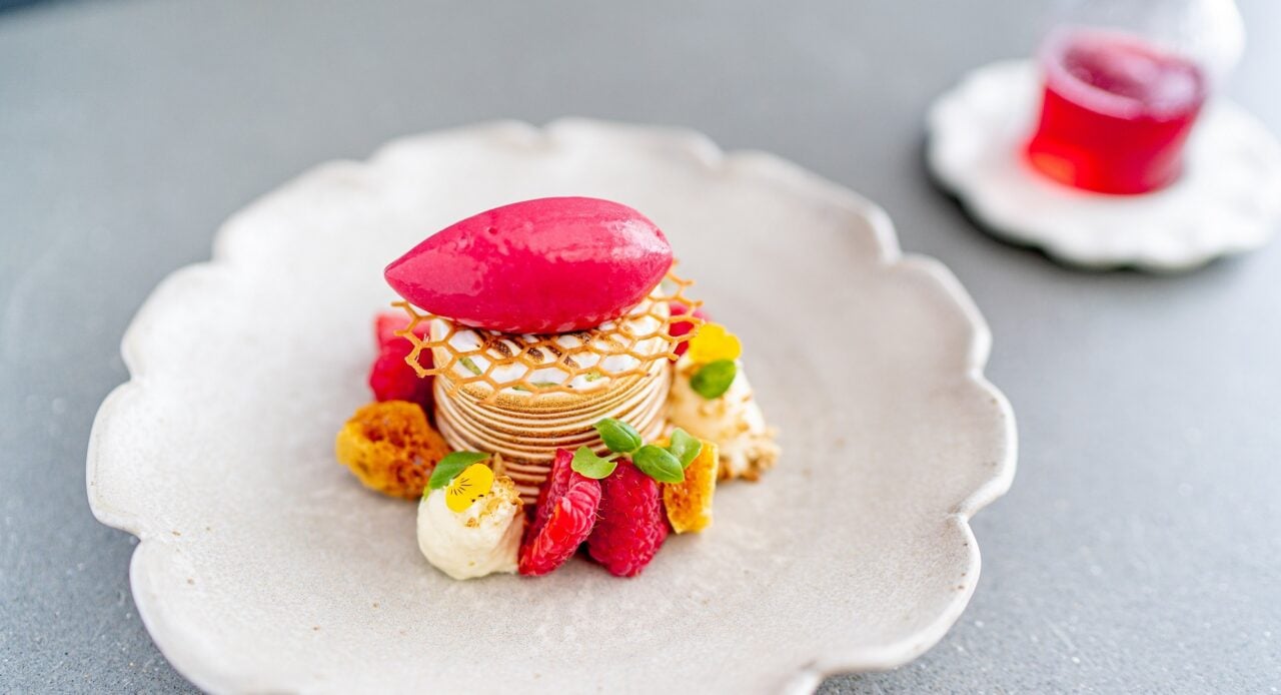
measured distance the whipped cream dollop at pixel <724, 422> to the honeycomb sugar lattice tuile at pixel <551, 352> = 50 mm.
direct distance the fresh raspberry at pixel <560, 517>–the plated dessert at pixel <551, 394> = 28 mm.
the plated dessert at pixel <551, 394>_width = 91 mm.
